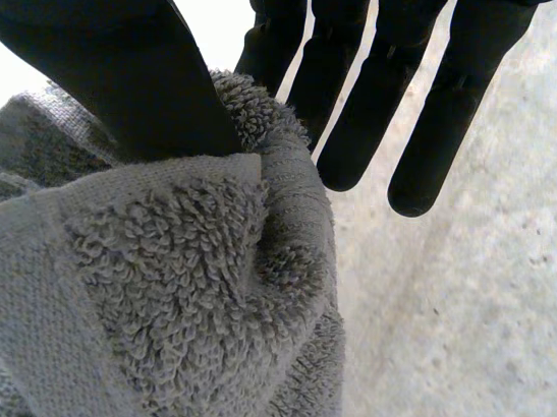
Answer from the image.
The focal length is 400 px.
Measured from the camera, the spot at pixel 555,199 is 60 centimetres away.
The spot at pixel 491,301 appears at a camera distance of 61 centimetres.
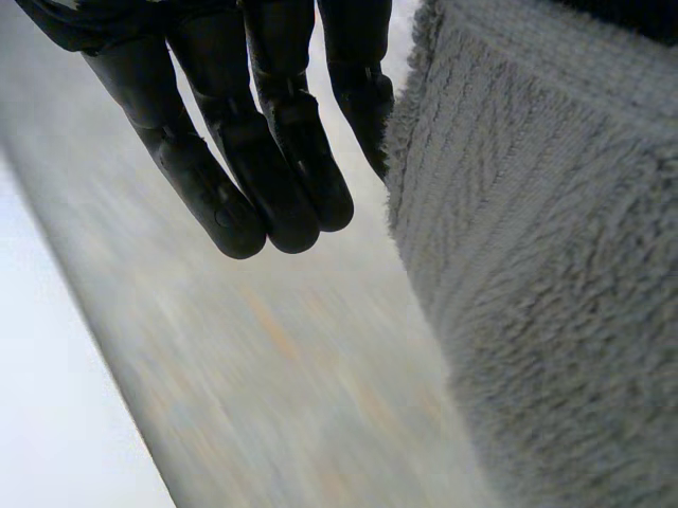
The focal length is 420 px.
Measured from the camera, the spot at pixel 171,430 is 53 centimetres away.
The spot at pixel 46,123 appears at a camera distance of 74 centimetres.
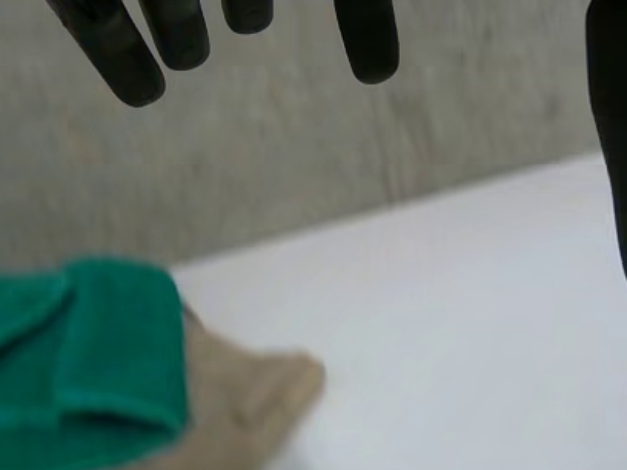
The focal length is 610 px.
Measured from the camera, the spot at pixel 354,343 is 40 centimetres away.
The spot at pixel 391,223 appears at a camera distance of 62 centimetres.
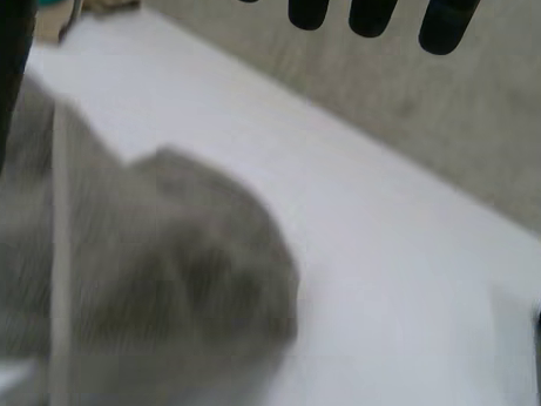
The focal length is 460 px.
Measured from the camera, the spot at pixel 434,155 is 73 centimetres away.
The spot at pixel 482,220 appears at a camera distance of 68 centimetres.
